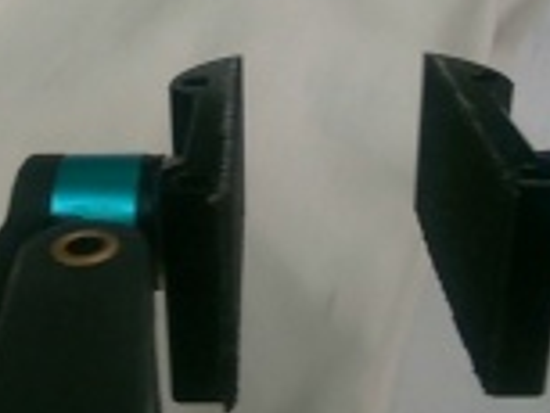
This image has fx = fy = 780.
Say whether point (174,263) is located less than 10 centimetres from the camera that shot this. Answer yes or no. Yes.
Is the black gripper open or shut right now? open
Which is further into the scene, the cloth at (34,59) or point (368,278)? The cloth at (34,59) is the more distant one.
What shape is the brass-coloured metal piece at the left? a round ring
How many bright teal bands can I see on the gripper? one
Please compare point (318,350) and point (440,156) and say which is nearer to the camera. Point (440,156) is in front.
